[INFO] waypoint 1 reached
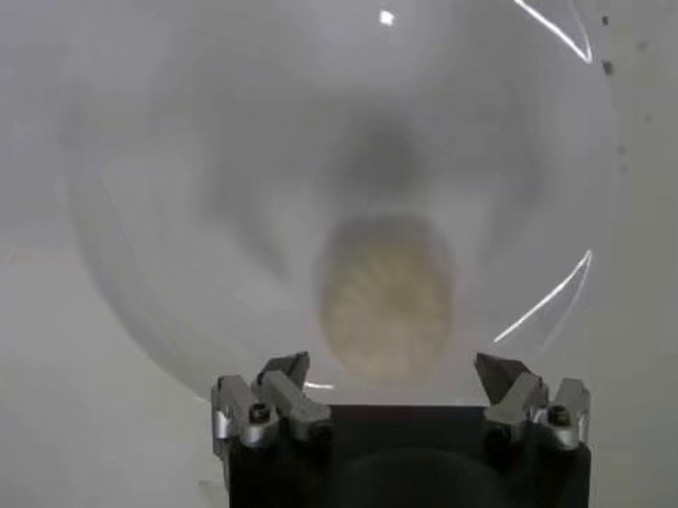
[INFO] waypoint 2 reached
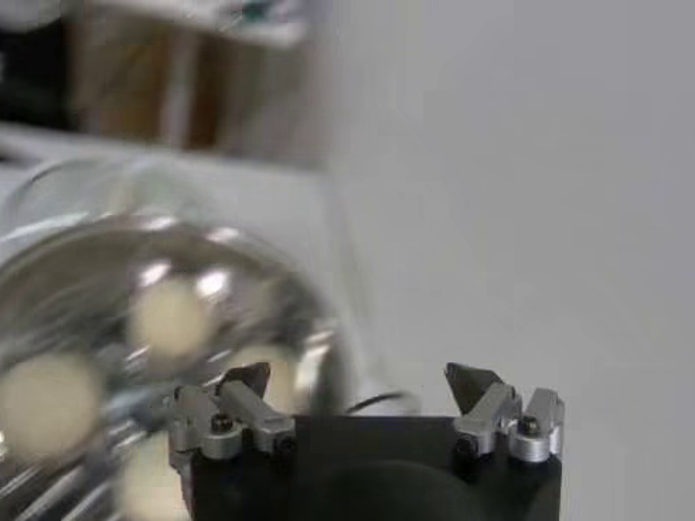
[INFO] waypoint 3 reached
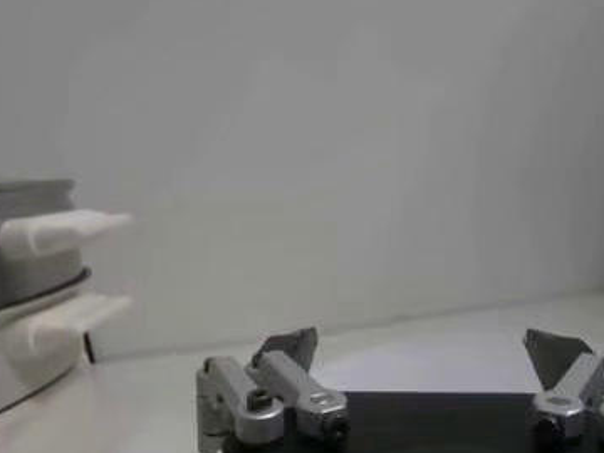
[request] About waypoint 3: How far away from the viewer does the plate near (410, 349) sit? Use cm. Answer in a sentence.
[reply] It's 60.1 centimeters away.
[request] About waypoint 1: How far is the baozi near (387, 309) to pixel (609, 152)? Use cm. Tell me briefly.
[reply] Close to 18.2 centimeters.
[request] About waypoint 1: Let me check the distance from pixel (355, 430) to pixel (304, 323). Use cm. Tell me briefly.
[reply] Roughly 14.3 centimeters in a straight line.
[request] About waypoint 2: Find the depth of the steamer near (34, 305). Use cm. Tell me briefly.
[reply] 37.6 centimeters, roughly.
